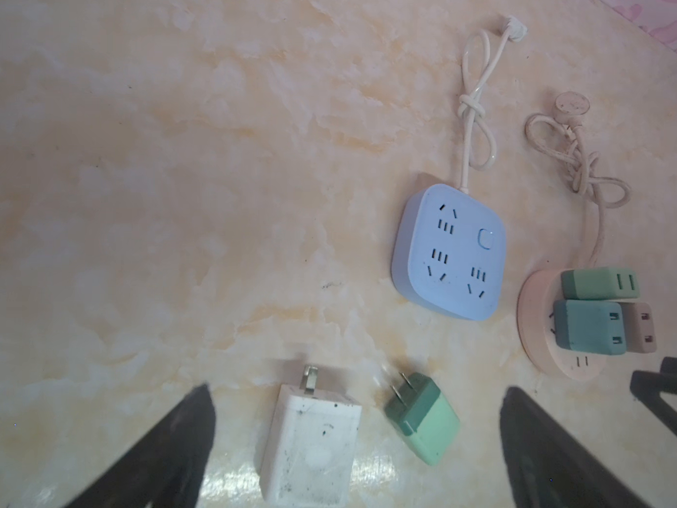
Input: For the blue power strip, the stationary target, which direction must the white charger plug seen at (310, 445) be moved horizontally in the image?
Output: Right
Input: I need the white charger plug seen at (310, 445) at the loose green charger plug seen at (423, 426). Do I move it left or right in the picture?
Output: Right
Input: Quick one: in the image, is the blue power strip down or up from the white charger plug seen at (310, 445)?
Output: Up
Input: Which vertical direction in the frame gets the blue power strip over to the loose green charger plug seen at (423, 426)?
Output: Down
